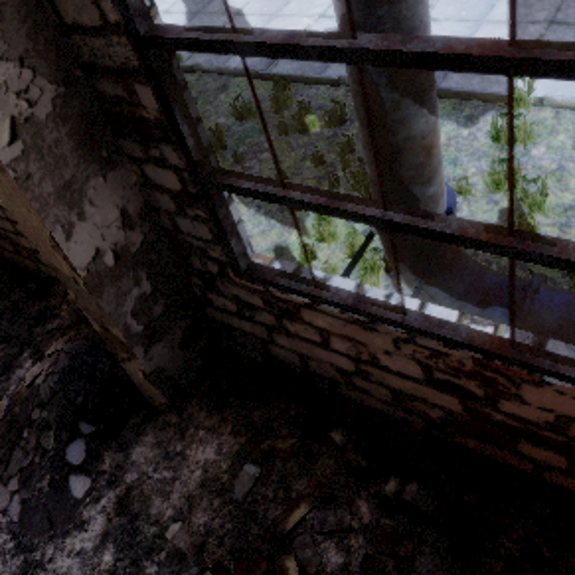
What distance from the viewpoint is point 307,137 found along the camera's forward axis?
29.8ft

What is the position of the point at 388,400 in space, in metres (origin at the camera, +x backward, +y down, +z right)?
(-5.21, 0.87, 0.79)

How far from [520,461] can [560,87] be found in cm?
565

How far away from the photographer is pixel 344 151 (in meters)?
8.17

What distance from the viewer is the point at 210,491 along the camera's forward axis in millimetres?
5418

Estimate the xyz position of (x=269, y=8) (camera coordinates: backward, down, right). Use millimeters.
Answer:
(-12169, -5583, -371)

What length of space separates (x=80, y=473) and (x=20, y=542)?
2.36 ft

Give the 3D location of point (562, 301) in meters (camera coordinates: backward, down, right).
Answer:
(-5.22, 0.08, 2.17)

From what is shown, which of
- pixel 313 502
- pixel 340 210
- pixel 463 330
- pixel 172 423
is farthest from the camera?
pixel 172 423

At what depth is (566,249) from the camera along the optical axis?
3.14m

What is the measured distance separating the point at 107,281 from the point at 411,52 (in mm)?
2941

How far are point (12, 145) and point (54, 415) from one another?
3.14m

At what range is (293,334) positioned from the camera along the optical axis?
5.24 meters

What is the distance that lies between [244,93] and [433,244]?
20.0ft

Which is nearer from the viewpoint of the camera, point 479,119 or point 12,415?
point 12,415

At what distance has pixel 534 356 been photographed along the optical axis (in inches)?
154

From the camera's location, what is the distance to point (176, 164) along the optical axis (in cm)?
422

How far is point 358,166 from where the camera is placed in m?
8.36

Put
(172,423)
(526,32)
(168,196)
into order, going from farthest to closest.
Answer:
(526,32) > (172,423) > (168,196)

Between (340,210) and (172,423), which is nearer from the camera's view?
(340,210)

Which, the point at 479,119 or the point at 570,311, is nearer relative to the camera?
the point at 570,311

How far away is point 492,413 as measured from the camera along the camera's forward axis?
4.51 metres

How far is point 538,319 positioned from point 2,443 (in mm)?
5055
